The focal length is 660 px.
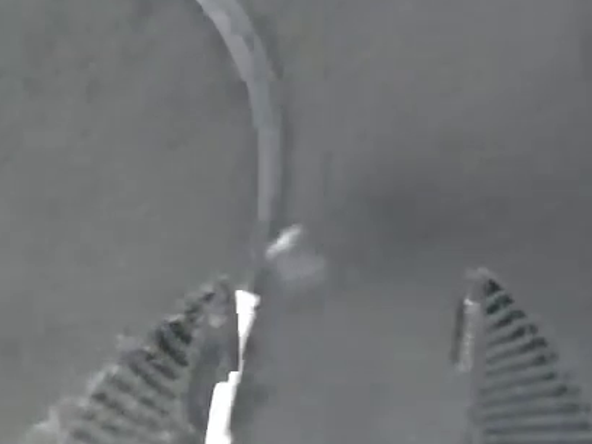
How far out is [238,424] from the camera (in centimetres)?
17.6

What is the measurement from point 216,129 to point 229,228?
0.026 metres

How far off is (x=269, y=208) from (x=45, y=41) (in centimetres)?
6.9

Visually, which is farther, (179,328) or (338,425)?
(338,425)

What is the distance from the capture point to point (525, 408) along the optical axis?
3.70 inches

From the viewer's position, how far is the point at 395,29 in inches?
6.67

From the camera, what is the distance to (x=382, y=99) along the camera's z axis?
0.561ft

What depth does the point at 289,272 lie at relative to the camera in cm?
17.3

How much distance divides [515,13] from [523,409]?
0.377ft

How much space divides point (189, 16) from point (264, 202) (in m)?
0.050

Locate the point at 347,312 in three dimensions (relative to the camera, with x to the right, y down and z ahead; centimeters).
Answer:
(1.4, 2.4, 17.6)

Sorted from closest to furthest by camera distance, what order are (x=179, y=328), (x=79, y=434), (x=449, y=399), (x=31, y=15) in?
1. (x=79, y=434)
2. (x=179, y=328)
3. (x=31, y=15)
4. (x=449, y=399)

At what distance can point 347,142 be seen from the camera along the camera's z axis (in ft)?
0.562

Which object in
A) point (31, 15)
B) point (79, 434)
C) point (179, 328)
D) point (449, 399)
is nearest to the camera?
point (79, 434)

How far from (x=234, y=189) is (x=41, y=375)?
69mm

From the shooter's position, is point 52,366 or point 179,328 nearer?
point 179,328

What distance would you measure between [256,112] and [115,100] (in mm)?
35

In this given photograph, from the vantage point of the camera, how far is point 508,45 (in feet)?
0.566

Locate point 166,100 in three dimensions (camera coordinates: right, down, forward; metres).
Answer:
(-0.033, -0.031, 0.166)

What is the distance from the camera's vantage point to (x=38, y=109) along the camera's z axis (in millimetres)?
164

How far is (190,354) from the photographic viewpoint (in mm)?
106

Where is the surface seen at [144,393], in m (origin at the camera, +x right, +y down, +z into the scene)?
(-0.022, 0.025, 0.097)

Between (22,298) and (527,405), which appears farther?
(22,298)
